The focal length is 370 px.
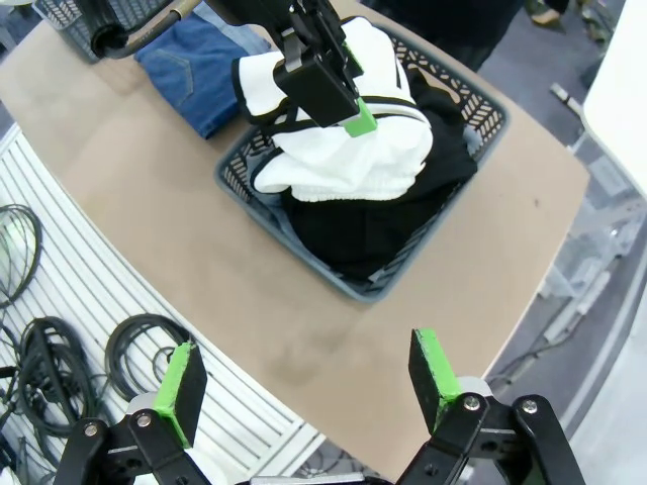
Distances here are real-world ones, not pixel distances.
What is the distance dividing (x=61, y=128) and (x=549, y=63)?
7.439 feet

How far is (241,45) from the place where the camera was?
509mm

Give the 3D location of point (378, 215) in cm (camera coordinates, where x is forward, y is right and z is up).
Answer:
(38.3, 5.7, 3.6)

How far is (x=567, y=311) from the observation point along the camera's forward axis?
53.09 inches

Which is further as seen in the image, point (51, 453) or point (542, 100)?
point (542, 100)

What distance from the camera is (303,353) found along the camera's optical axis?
455 mm

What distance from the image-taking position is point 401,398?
17.53 inches

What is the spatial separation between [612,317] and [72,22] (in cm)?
214.3

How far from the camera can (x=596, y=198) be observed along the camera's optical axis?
145.4 cm

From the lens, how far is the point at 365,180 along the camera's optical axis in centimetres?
32.1

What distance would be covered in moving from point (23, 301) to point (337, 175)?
729 millimetres

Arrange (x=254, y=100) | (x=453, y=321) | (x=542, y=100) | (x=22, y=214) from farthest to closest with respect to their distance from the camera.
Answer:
(x=542, y=100) → (x=22, y=214) → (x=453, y=321) → (x=254, y=100)

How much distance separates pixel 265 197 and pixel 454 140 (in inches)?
9.10

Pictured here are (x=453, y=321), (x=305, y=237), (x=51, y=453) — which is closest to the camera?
(x=305, y=237)

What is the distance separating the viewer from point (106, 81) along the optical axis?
53.6 centimetres

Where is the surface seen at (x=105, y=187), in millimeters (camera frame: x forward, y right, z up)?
(495, -338, 97)

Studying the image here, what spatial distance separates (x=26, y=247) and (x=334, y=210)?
0.690 metres

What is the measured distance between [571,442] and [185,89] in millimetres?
1783

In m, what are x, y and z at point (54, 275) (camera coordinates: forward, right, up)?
(0.606, -0.550, -0.052)

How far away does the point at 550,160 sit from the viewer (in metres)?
0.521

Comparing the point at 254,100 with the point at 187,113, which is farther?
the point at 187,113

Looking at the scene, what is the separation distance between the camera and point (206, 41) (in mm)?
514
